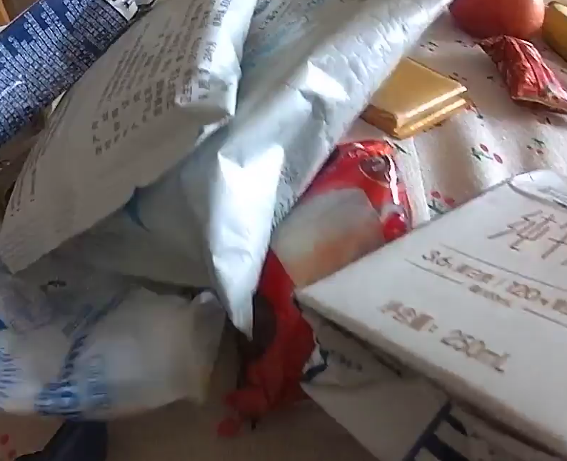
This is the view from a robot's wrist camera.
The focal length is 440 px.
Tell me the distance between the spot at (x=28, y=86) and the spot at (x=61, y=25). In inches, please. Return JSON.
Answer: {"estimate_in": 1.0}
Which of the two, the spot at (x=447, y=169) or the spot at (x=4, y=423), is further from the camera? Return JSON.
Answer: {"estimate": "spot at (x=447, y=169)"}
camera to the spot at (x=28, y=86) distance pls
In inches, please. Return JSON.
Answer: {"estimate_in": 5.0}
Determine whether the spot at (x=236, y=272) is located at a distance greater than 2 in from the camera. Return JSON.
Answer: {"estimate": true}
